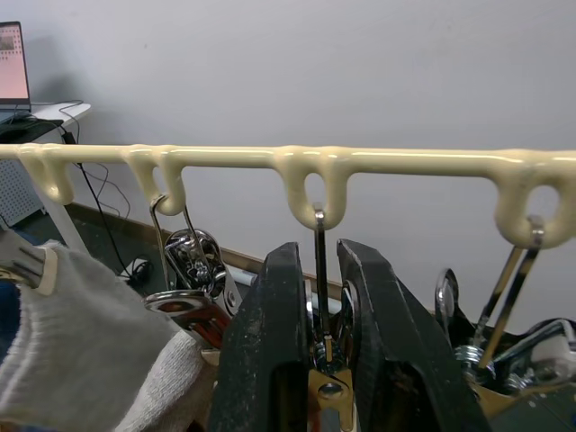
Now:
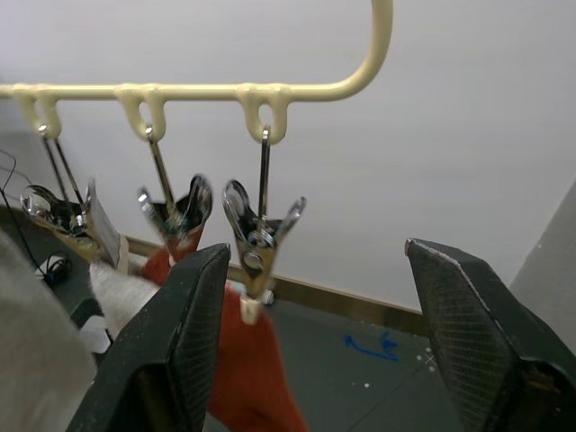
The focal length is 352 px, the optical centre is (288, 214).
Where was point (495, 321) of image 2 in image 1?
on the gripper
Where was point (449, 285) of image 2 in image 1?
on the gripper
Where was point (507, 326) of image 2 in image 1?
on the gripper
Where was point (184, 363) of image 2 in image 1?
on the gripper
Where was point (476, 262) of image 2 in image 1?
on the gripper
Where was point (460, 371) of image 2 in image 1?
on the gripper
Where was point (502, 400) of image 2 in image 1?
on the gripper
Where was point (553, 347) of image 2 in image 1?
on the gripper
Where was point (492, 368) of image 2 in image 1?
on the gripper
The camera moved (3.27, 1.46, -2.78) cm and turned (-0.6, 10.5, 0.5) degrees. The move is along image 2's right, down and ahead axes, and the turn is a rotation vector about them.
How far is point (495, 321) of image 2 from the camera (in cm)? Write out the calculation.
Same point in image 1: it moves with the camera, so can't triangulate
Depth by eye ≈ 6.5 cm
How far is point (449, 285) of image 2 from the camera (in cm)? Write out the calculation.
Same point in image 1: it moves with the camera, so can't triangulate
Depth by eye ≈ 8.0 cm
